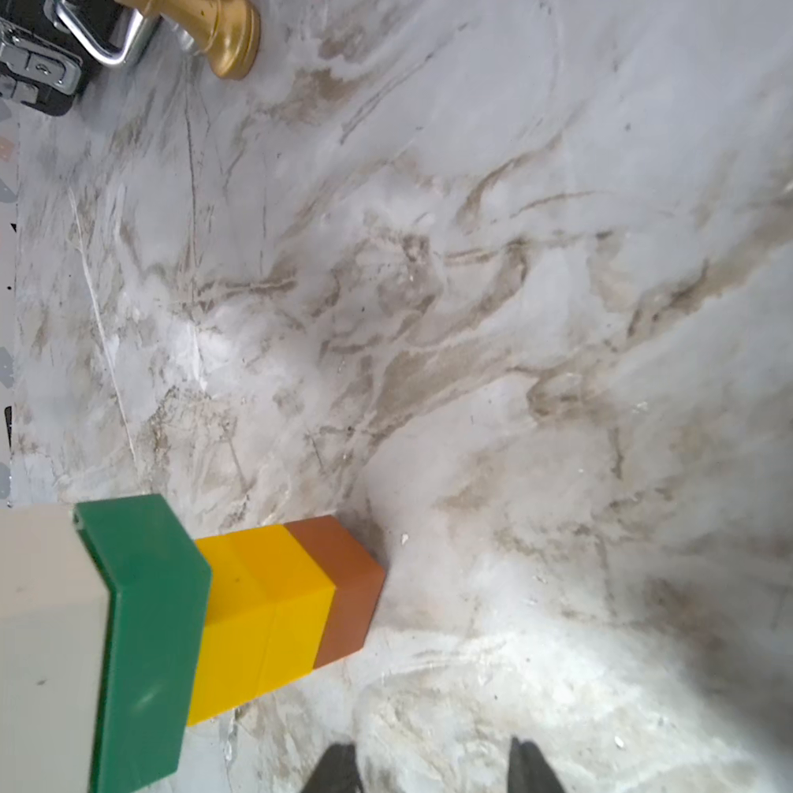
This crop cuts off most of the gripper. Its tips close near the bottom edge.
I need to move sideways to line up with the black case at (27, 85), and the move is 24.6 cm left.
In this image, the depth of the black case is roughly 31.6 cm.
